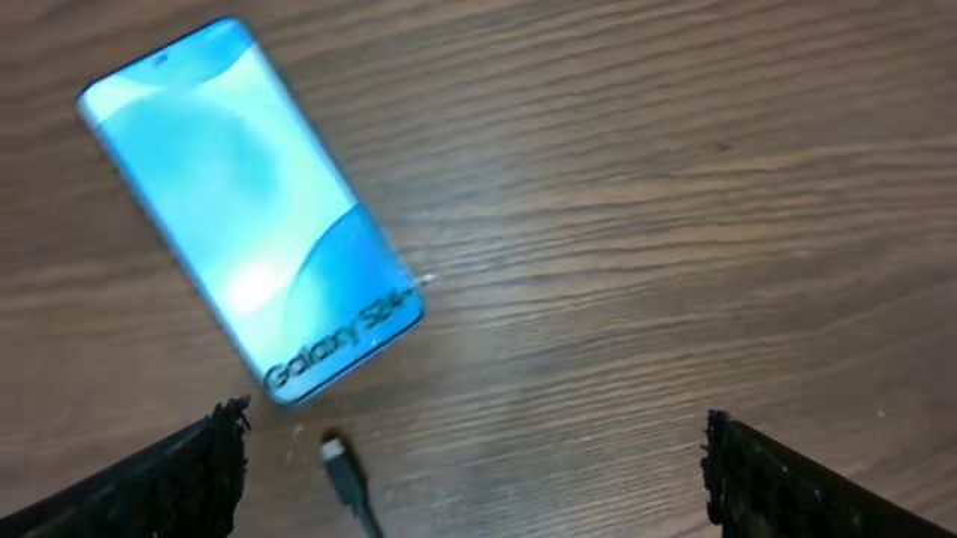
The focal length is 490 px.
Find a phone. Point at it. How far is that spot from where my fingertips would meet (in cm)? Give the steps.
Where the fingertips would meet: at (474, 441), depth ≈ 9.5 cm
Phone: at (247, 209), depth ≈ 20.3 cm
Forward = object depth - fingertip depth = 20.3 - 9.5 = 10.8 cm
Right of the fingertips ≈ -9.6 cm
Down from the fingertips ≈ -5.9 cm
Total distance = sqrt(forward^2 + right^2 + down^2) = sqrt(10.8^2 + (-9.6)^2 + (-5.9)^2) = 15.6 cm
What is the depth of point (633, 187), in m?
0.24
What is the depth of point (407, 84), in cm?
22.7
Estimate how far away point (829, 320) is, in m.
0.25
